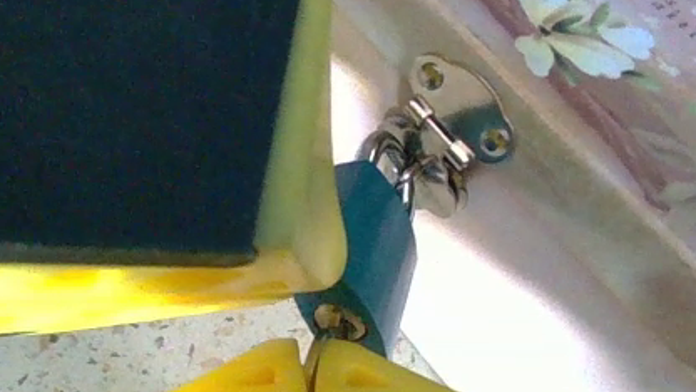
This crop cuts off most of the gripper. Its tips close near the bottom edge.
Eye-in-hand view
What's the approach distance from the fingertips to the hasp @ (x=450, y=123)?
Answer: 1.4 inches.
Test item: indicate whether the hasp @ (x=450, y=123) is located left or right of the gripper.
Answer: Right.
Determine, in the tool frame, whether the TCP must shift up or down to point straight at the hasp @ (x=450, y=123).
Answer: Up.
